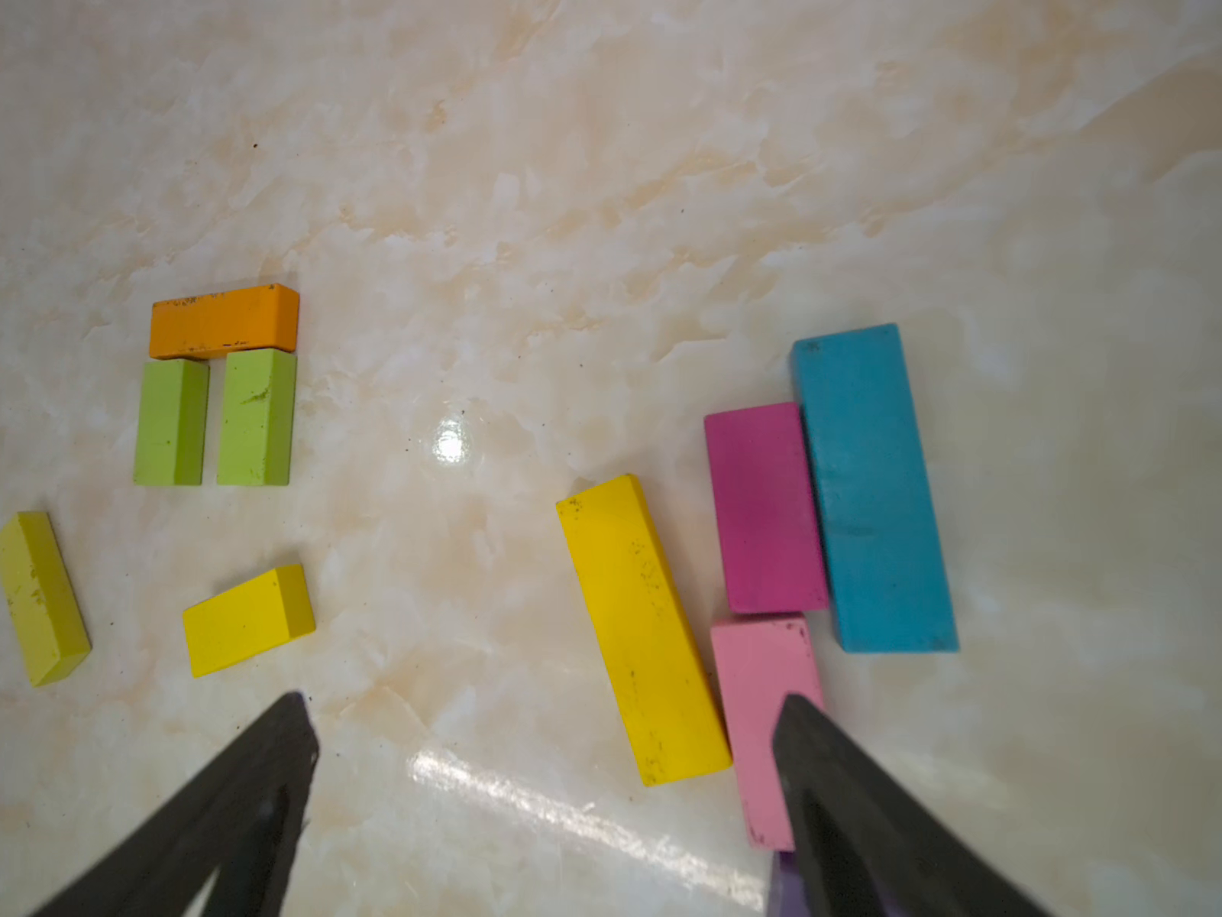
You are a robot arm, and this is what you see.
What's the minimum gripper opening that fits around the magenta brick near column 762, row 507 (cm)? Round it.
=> 3
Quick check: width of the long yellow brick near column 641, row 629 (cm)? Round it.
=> 3
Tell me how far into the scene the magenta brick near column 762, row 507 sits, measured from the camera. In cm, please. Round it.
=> 16
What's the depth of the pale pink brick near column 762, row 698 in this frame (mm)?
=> 157
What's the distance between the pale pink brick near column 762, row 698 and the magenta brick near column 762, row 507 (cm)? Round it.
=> 5
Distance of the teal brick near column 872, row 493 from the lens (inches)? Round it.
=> 6
